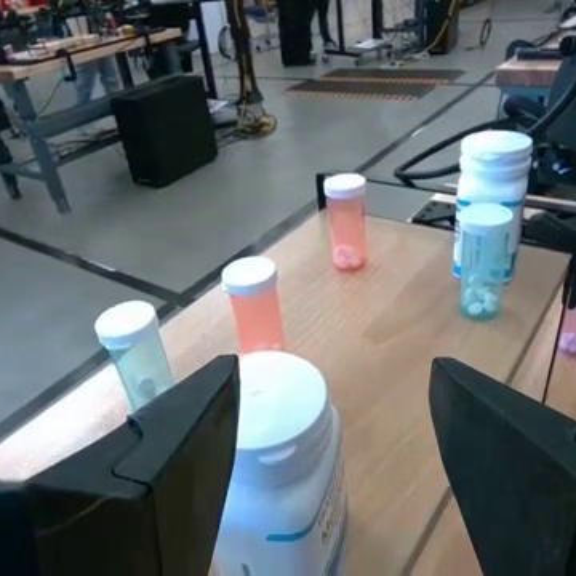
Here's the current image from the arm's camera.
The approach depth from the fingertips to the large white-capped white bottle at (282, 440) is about 15 mm.
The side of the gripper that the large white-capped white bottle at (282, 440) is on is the left.
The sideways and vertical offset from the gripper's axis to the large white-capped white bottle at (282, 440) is 14 mm left and 26 mm down.
